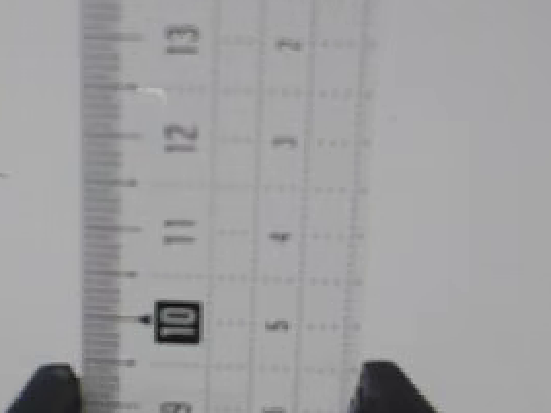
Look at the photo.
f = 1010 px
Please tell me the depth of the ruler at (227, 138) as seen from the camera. 109 mm
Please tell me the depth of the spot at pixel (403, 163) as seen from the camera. 479 mm
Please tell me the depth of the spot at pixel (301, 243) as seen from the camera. 113 mm
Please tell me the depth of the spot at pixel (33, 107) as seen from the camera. 519 mm
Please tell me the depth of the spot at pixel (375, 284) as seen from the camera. 397 mm
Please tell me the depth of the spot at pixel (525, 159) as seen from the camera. 485 mm
